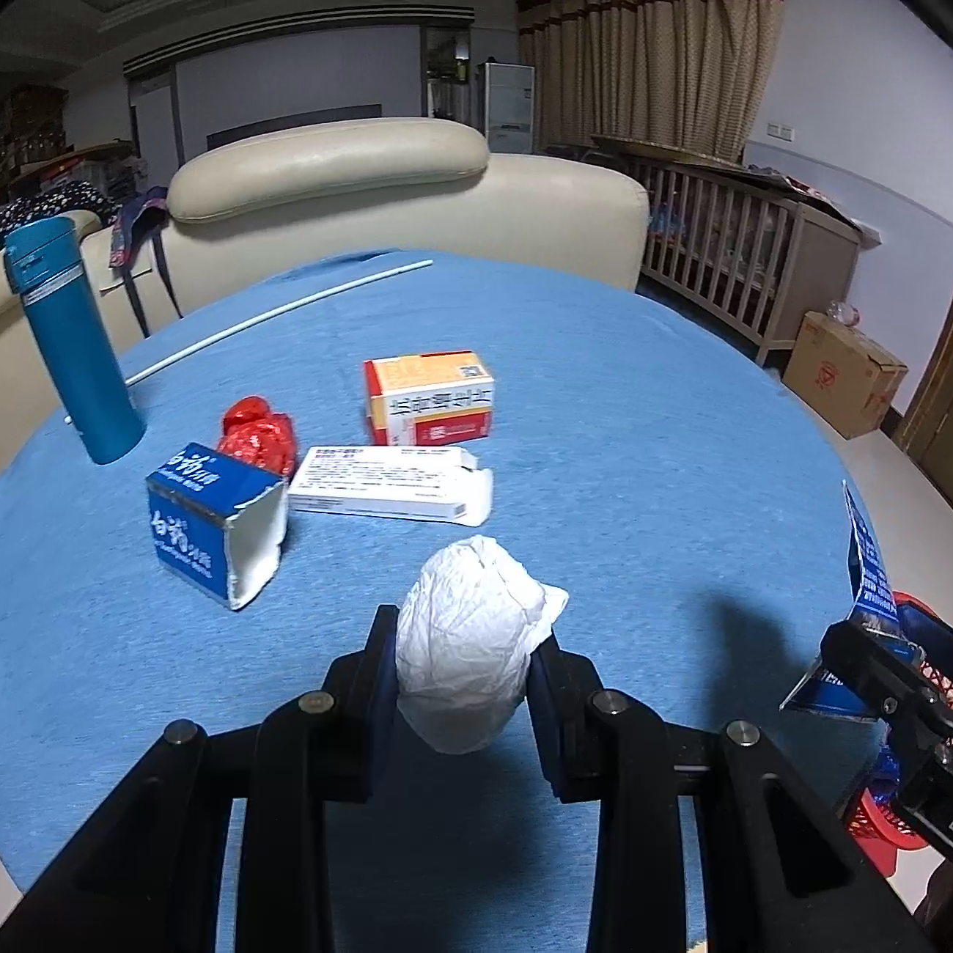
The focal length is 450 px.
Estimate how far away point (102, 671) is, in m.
0.185
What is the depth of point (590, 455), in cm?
30.6
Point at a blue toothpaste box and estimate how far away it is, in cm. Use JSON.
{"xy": [218, 511], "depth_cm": 19.5}
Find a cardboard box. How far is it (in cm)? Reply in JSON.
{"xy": [421, 398], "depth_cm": 28.3}
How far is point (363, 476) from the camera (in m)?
0.268
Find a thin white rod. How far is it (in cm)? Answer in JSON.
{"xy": [214, 339], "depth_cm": 46.6}
